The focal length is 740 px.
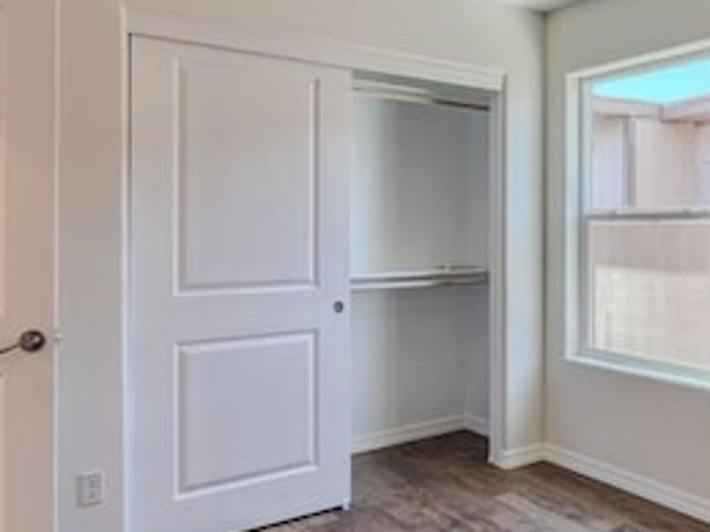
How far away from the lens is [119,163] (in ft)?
9.17

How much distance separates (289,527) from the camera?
3203mm

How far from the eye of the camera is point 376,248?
421 cm

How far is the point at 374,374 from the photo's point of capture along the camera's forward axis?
4.24 meters

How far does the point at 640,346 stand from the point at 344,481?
4.95 ft

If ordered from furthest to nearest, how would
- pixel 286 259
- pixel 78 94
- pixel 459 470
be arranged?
1. pixel 459 470
2. pixel 286 259
3. pixel 78 94

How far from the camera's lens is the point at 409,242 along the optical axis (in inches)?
169

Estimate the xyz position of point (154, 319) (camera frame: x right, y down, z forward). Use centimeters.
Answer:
(-73, 19, 297)

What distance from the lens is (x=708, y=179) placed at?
2999 millimetres

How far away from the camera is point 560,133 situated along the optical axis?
12.1 feet

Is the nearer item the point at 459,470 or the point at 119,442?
the point at 119,442

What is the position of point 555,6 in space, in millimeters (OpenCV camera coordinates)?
(1052, -1349, 3641)

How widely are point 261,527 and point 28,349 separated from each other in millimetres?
1264

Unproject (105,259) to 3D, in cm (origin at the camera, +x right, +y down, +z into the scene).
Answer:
(-86, -3, 280)

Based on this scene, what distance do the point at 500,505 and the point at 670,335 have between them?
109cm

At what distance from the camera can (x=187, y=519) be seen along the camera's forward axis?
3.06 meters

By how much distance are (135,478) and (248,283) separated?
2.72 ft

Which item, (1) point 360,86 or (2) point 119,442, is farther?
(1) point 360,86

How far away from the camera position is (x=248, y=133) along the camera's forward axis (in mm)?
3075

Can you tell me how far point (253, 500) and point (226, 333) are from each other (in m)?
0.70

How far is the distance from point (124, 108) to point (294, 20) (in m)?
0.78

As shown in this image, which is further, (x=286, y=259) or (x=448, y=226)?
(x=448, y=226)

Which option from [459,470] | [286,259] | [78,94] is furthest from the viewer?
[459,470]
